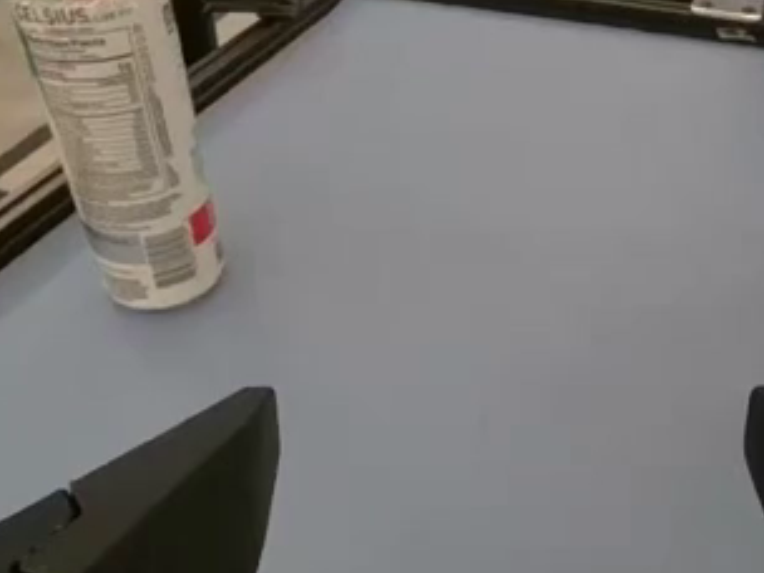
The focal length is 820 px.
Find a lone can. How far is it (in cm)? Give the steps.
Position in the image: (116, 109)
Edge pixels: (53, 134), (192, 99)
Size in the image = sqrt((192 - 53)^2 + (134 - 99)^2) = 143 px
Actual size ≈ 5.7 cm
Depth = focal length * actual size / size in the image = 820 * 5.7 / 143 = 32.7 cm
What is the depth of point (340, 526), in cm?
29.4
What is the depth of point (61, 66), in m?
0.30
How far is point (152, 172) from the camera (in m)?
0.34
